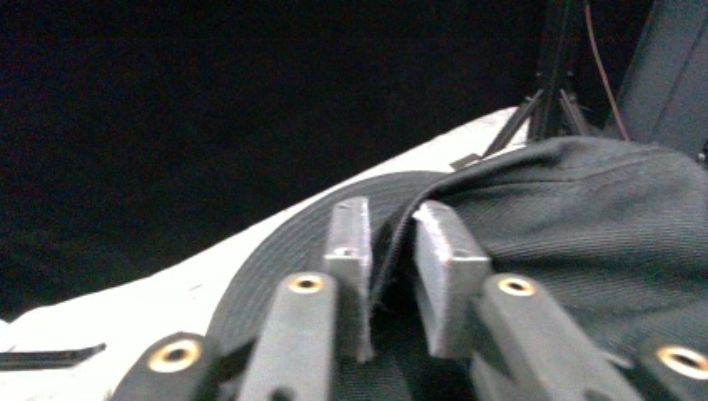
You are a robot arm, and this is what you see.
By what amount is the spot at (64, 319) deeper than the spot at (82, 116)? Use centimetres. Tell me briefly. Answer: 24.7 cm more distance.
I need to know which is nearer the camera, the spot at (189, 69) or the spot at (116, 258). Tell me briefly. Answer: the spot at (189, 69)
What depth would a depth sensor at the camera report for the spot at (336, 159)? Use centimetres. Answer in a sentence. Answer: The depth is 119.7 cm.
Which is closest to the camera between the spot at (132, 42) and the spot at (227, 251)? Answer in a sentence. Answer: The spot at (132, 42) is the nearer one.
